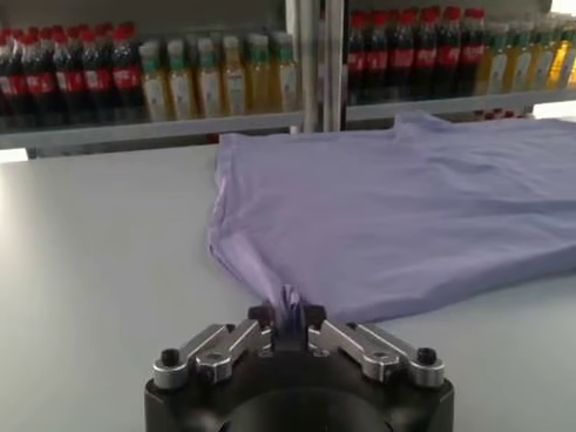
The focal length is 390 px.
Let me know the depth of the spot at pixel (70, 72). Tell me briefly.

The spot at pixel (70, 72) sits 86.7 cm from the camera.

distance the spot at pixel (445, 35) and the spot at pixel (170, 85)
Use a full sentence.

The distance separating the spot at pixel (445, 35) and the spot at pixel (170, 85) is roughly 68.5 cm.

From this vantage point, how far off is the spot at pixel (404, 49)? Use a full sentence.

The estimated depth of the spot at pixel (404, 49) from the camera is 96.5 cm.

